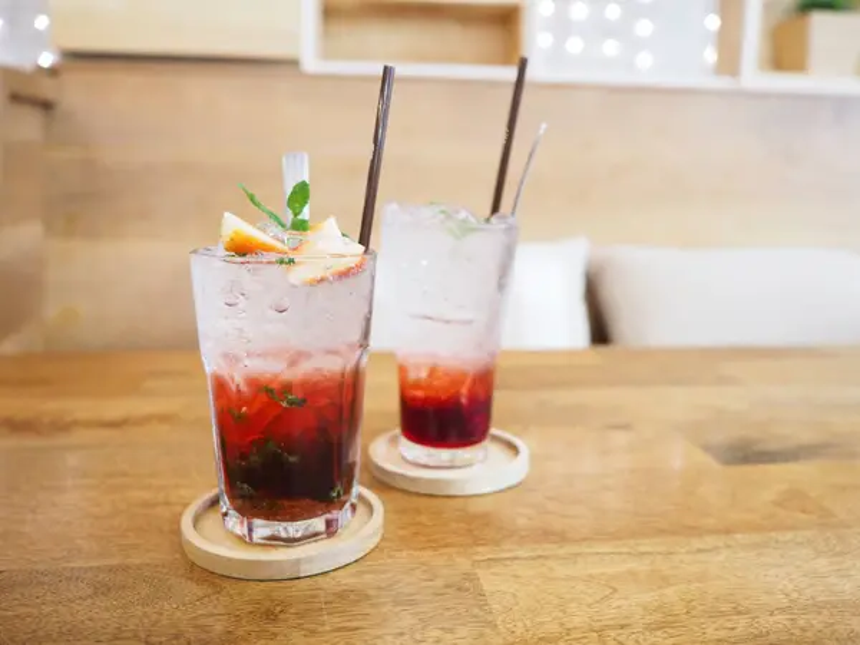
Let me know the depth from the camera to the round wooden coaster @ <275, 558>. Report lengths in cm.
That's 63 centimeters.

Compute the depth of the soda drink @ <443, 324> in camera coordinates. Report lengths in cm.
That's 76 centimeters.

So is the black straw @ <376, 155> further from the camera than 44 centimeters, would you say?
yes

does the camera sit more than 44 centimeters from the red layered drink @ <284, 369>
yes

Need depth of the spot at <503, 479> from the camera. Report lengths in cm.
About 74 centimeters from the camera.

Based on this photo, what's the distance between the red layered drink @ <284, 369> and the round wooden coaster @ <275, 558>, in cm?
Somewhere around 9 centimeters.

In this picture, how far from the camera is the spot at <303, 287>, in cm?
About 63 centimeters from the camera.

